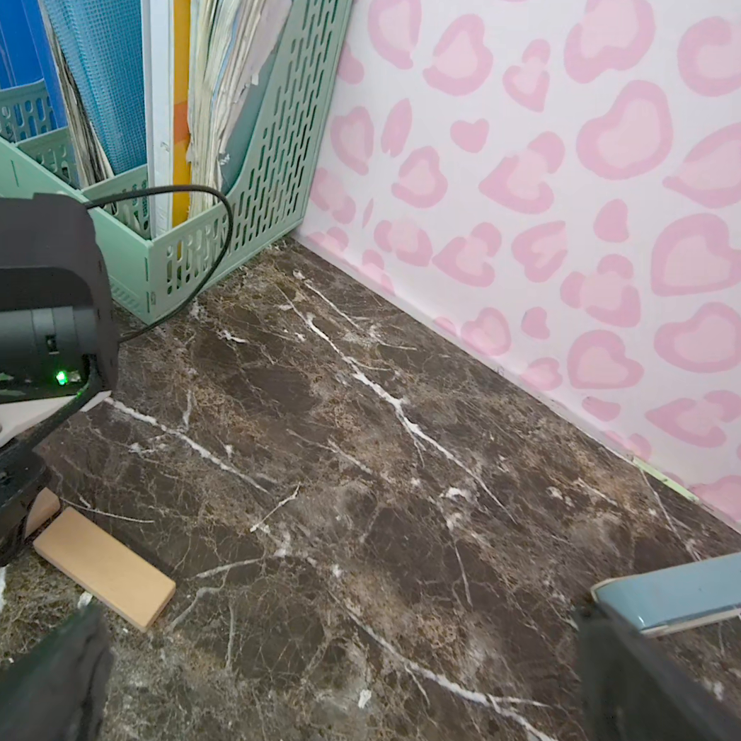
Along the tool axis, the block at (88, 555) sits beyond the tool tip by 158 mm.
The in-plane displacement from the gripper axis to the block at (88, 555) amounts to 165 mm left and 154 mm down.
